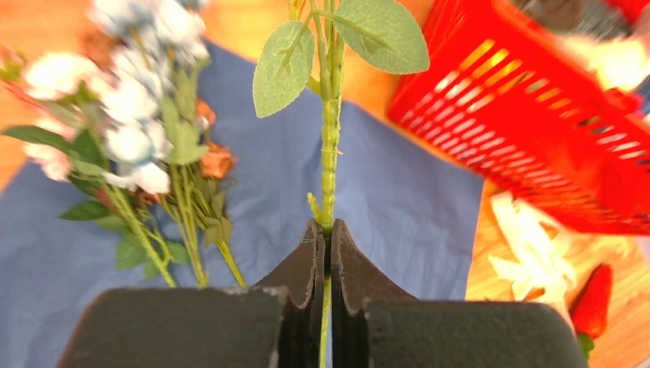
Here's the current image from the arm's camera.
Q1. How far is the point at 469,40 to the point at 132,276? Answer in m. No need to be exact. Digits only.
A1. 0.39

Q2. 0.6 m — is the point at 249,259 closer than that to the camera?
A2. Yes

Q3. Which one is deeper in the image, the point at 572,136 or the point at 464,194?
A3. point at 464,194

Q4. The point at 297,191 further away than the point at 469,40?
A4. Yes

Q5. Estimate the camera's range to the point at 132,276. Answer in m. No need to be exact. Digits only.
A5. 0.34

